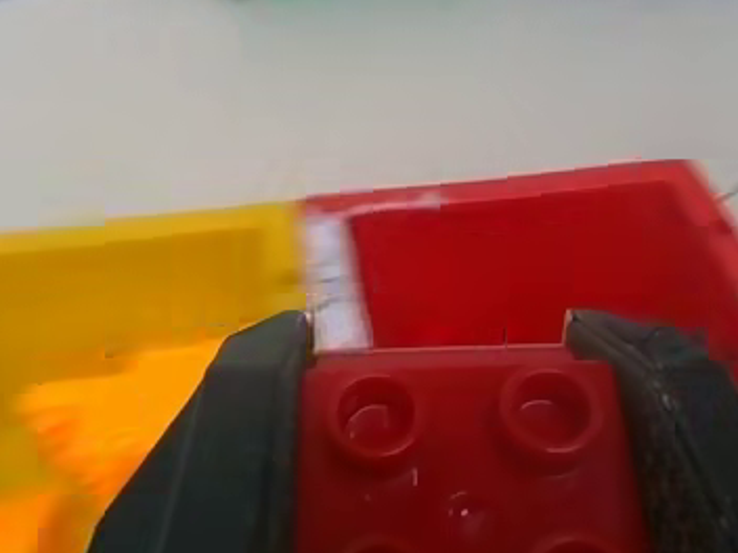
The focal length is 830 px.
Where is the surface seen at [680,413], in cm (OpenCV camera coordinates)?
(2.7, 1.2, 7.0)

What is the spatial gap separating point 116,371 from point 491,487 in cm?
18.1

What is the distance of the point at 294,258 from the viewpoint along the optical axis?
215 millimetres

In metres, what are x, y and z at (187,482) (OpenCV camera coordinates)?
(-0.014, 0.016, 0.066)

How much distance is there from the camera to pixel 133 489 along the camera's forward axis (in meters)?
0.067

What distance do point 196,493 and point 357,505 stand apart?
17 mm

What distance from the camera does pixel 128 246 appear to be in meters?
0.224

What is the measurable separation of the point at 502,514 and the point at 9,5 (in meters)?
0.514

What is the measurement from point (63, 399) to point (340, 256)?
0.088m

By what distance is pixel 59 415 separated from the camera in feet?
0.742

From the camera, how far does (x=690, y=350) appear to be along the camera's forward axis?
0.257ft

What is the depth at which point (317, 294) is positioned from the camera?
0.680 ft

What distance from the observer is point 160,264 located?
22.8 centimetres

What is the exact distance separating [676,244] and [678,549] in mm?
181

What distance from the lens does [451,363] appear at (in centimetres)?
8.5

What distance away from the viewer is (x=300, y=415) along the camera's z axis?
0.262 ft

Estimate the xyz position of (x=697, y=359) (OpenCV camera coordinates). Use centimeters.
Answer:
(3.1, 0.8, 7.7)

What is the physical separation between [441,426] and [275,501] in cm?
2.0
